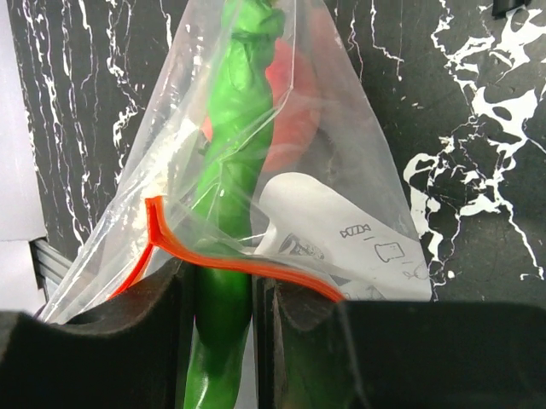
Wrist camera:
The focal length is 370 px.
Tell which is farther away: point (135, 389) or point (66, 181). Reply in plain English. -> Point (66, 181) is farther.
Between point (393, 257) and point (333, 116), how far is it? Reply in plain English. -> About 9.9cm, straight-line.
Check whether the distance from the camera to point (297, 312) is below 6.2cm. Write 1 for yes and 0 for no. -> 0
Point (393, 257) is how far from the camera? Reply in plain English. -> It's about 24.6cm away.
